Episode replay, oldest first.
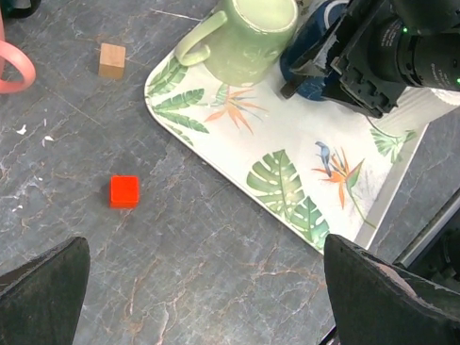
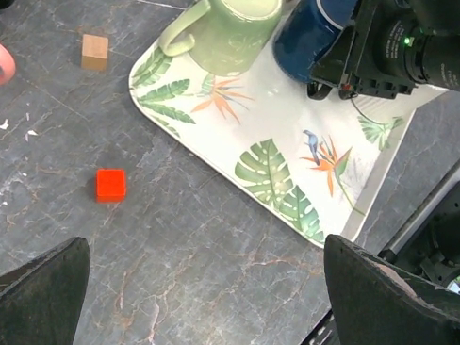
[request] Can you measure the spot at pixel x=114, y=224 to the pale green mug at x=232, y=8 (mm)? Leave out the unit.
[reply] 235
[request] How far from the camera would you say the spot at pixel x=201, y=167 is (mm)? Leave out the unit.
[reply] 435
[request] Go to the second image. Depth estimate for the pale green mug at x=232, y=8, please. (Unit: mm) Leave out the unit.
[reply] 396
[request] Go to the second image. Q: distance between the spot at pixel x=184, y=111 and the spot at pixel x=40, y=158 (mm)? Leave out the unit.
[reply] 155
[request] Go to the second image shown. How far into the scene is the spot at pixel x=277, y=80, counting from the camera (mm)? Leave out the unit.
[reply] 503
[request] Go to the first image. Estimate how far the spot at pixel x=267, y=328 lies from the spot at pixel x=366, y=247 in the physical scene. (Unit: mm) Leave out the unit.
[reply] 145
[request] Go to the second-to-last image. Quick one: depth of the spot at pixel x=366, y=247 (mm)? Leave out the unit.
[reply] 456
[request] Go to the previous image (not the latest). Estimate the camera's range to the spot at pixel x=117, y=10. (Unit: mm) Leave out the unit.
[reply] 465
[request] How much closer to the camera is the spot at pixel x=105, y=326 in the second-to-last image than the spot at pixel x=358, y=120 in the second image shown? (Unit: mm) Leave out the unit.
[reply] 179
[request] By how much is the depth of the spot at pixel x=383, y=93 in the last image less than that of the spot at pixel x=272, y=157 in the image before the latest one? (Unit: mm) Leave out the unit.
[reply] 67
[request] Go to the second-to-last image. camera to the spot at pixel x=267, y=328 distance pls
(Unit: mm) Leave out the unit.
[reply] 405
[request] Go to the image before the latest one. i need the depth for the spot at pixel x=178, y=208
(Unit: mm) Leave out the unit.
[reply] 413
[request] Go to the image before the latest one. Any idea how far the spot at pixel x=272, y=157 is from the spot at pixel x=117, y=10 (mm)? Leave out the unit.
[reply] 242
